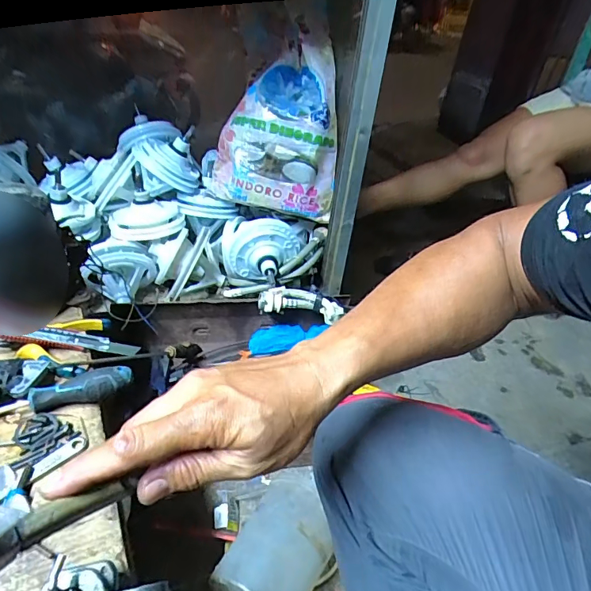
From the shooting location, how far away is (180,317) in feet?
2.852

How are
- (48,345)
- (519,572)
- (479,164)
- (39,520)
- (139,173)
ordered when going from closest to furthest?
(39,520), (519,572), (48,345), (139,173), (479,164)

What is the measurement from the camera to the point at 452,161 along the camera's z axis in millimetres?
1131

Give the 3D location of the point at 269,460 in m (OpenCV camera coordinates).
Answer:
(-0.016, 0.101, 0.270)

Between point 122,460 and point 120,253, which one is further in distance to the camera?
point 120,253

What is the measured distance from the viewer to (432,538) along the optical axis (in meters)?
0.375

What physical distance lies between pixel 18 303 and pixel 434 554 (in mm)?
595

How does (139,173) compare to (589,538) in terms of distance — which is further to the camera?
(139,173)

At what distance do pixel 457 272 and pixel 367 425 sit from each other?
0.521ft

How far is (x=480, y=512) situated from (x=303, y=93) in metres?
0.802

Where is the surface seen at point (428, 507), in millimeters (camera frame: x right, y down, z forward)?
(114, 182, 380)

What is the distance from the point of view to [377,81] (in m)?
0.739

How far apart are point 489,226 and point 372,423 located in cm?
20.5

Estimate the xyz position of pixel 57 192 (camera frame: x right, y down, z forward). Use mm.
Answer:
(-451, -196, 840)

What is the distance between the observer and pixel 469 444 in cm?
41.7

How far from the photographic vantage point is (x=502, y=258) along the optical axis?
369 mm

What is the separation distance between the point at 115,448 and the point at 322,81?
0.835 meters

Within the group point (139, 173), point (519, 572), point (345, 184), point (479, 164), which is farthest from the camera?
point (479, 164)

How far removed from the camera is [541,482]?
1.344ft

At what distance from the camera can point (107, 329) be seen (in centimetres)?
63.7

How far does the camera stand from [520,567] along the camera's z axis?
0.372 m

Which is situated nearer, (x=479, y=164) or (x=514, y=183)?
(x=514, y=183)

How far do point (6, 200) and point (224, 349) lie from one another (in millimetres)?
461
